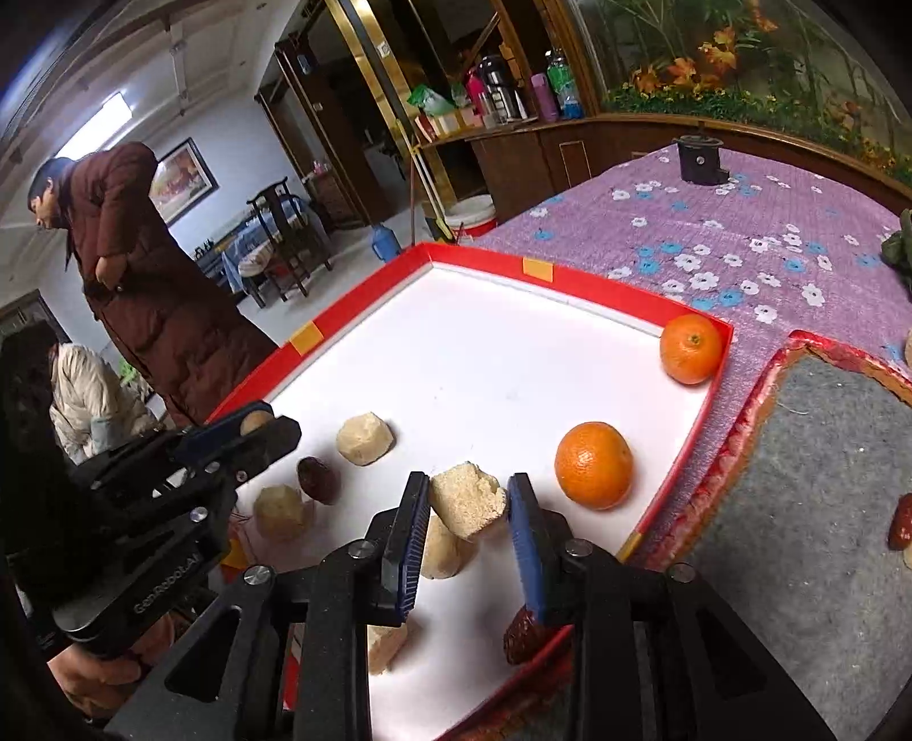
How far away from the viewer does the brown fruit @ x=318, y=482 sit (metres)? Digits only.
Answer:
0.17
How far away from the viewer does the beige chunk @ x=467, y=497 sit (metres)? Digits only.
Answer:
0.12
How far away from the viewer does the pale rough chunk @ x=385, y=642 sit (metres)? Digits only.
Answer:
0.10
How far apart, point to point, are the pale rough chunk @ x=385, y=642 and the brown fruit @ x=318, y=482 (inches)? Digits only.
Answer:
4
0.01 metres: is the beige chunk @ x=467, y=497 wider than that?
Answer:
yes
